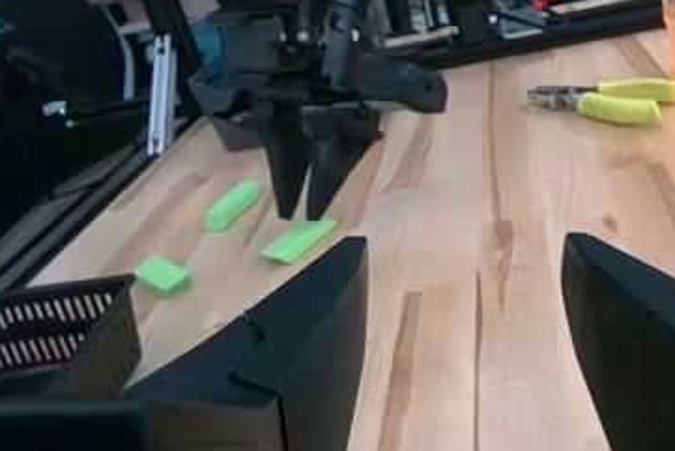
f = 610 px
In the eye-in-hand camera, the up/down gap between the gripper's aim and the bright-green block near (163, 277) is 165 millimetres down.
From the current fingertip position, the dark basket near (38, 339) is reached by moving 243 millimetres left, 169 millimetres down and 211 millimetres forward.
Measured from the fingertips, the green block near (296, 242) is 345 millimetres away.
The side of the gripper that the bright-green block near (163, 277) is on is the left.
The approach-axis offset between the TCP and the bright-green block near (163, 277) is 277 millimetres.
